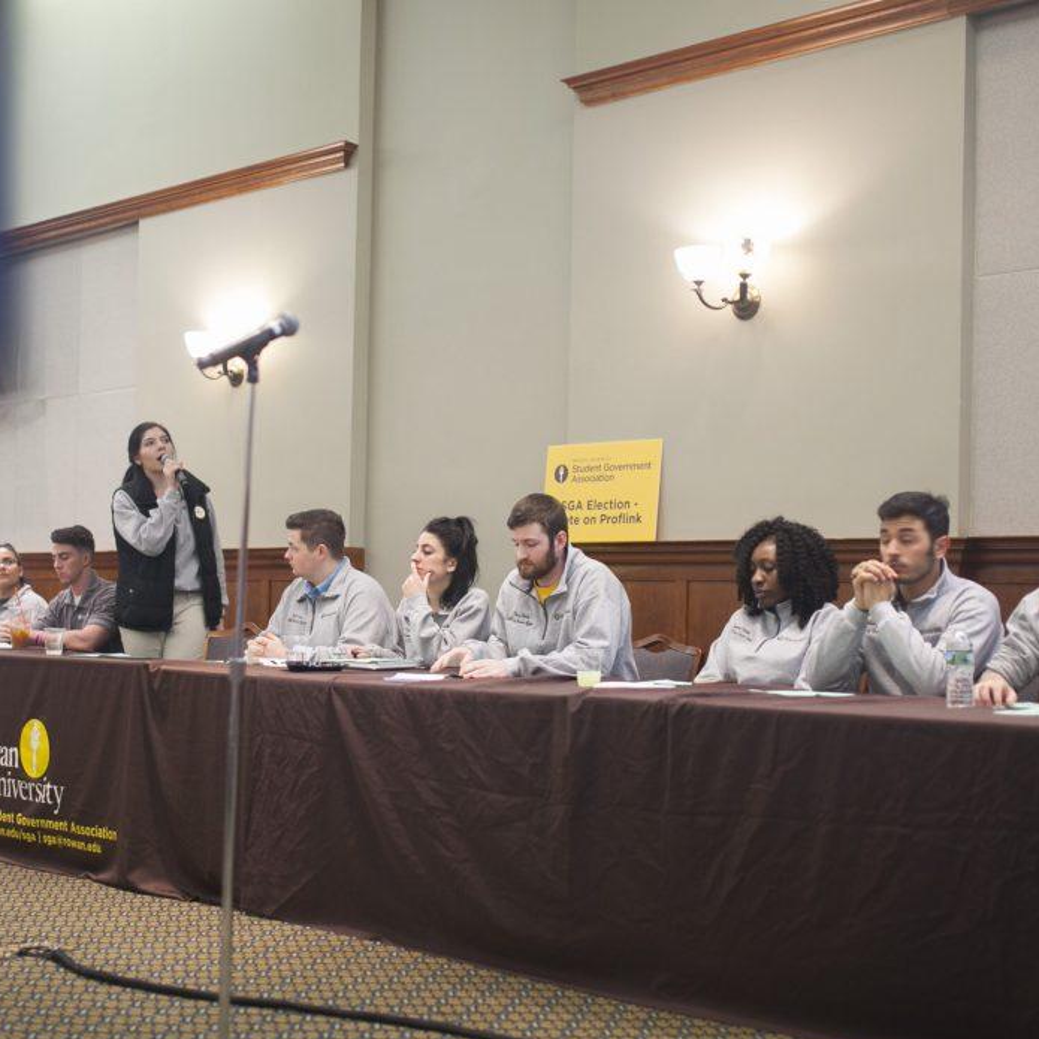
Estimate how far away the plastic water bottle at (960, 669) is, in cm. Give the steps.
Opposite edges: (957, 632), (961, 708)
Real span ≈ 14.9 cm
Span in the image = √((961 - 957)² + (708 - 632)²) = 76 px
Focal length ≈ 1410 px
Depth = focal length · real span / span in the image = 1410 · 14.9 / 76 = 276.4 cm
